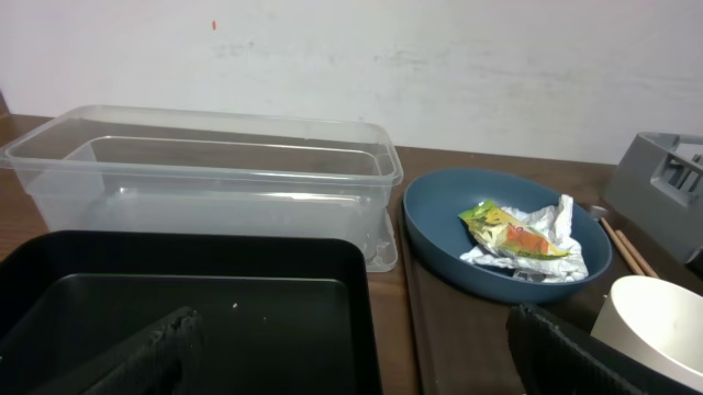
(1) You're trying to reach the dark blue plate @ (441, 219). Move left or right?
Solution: right
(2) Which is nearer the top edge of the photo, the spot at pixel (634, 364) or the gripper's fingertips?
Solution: the gripper's fingertips
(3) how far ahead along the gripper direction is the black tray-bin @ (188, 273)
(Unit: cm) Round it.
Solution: about 18 cm
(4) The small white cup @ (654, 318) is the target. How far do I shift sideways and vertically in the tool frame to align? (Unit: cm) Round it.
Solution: right 20 cm, down 11 cm
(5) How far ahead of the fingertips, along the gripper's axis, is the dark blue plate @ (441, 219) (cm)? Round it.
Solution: about 29 cm
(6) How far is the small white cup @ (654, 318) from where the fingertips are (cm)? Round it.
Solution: about 25 cm
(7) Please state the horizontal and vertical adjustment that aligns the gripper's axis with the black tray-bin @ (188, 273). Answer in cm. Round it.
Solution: left 15 cm, down 13 cm
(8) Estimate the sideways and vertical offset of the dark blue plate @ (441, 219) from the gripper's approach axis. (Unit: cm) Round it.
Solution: right 10 cm, down 13 cm
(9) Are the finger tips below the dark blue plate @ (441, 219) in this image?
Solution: yes
